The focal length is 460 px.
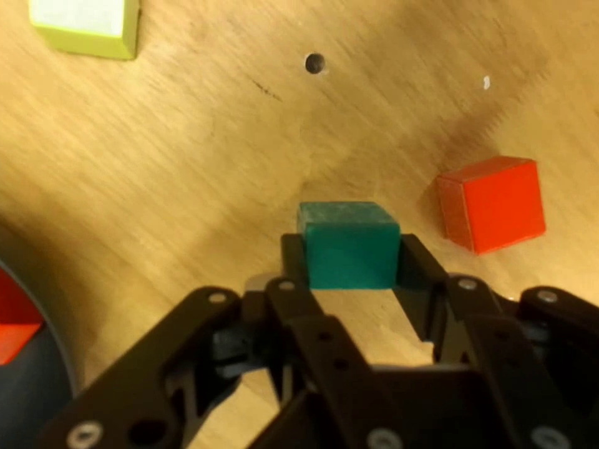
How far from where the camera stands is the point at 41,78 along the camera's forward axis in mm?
197

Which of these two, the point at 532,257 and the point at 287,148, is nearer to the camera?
the point at 287,148

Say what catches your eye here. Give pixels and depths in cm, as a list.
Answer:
- table (173,156): 21.4 cm
- red block (500,207): 21.0 cm

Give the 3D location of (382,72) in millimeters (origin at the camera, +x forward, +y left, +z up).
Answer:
(223, -39, 73)

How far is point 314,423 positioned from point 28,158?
0.615 feet

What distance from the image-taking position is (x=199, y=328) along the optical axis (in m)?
0.104

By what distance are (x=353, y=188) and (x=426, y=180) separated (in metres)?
0.038

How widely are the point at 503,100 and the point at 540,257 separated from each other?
0.294 feet

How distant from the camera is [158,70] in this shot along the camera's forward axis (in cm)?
20.5

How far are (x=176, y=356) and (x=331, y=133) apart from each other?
0.510 ft

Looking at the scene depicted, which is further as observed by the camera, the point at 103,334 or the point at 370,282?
the point at 103,334

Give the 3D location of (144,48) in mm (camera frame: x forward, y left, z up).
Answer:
(202, 69, 79)

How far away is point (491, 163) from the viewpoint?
22.9 cm

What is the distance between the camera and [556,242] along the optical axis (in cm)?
26.0

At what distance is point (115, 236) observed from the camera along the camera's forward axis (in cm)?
21.8

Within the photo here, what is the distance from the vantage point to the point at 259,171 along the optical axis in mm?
224

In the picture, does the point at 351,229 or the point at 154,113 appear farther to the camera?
the point at 154,113

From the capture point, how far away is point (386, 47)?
8.67 inches
